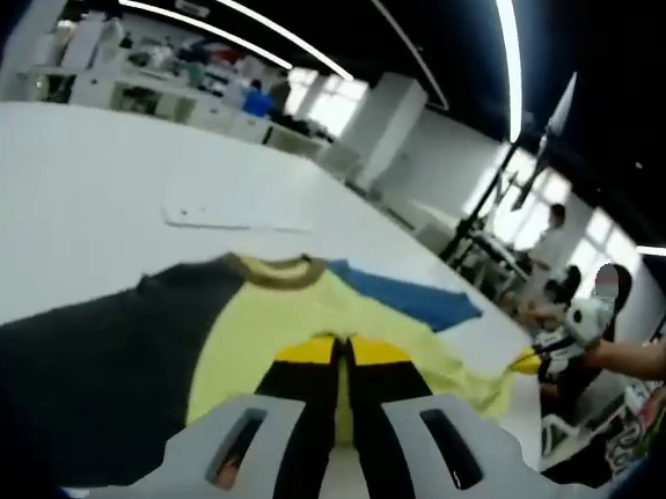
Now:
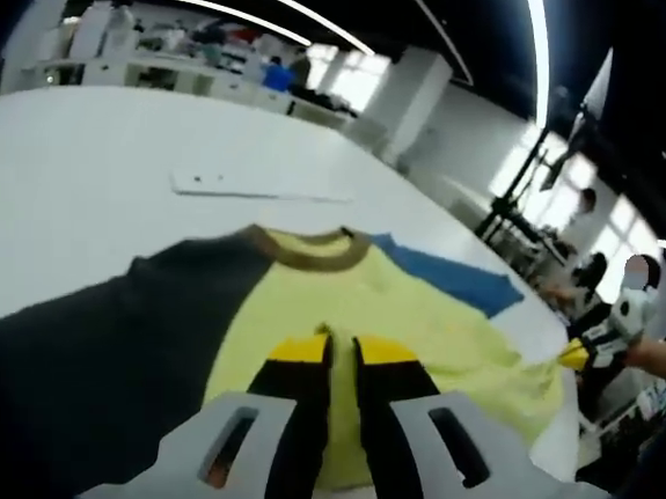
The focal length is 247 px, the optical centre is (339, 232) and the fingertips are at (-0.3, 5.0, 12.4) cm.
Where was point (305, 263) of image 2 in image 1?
[270, 284]
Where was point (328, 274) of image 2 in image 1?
[289, 294]
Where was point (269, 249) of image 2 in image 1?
[243, 272]
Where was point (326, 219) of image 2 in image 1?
[287, 247]
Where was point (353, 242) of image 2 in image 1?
[311, 267]
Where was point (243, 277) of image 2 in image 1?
[218, 294]
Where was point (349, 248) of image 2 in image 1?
[306, 272]
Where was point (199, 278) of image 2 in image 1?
[192, 292]
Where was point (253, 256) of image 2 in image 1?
[229, 277]
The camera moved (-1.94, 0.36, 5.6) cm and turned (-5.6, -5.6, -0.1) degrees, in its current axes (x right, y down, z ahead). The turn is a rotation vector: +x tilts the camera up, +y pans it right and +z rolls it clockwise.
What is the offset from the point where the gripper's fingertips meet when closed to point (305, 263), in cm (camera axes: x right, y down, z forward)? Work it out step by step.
Same point in image 1: (270, 284)
Lens distortion: small
Without the rotation = (270, 284) rotated by (5.6, 5.6, 0.1) degrees = (296, 258)
Parallax in x = 296 - 305 = -9 px, too small to triangulate
Estimated depth ≈ 20.3 cm
Right of the camera = (x - centre x) · depth / focal length = (305 - 339) · 20.3 / 247 = -2.8 cm
Down from the camera = (y - centre y) · depth / focal length = (263 - 232) · 20.3 / 247 = 2.5 cm
Offset = (right, down, depth) - fingertips = (-2.8, 2.5, 20.3) - (-0.3, 5.0, 12.4) = (-2.5, -2.5, 7.9) cm
If I closed now, would that point be between the fingertips? no
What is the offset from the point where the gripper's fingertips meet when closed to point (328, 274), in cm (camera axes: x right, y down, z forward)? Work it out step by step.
Same point in image 1: (289, 294)
Lens distortion: too large to triangulate
Estimated depth ≈ 20.5 cm
Right of the camera = (x - centre x) · depth / focal length = (328 - 339) · 20.5 / 247 = -0.9 cm
Down from the camera = (y - centre y) · depth / focal length = (274 - 232) · 20.5 / 247 = 3.5 cm
Offset = (right, down, depth) - fingertips = (-0.9, 3.5, 20.5) - (-0.3, 5.0, 12.4) = (-0.6, -1.5, 8.1) cm
If I closed now, would that point be between the fingertips? no
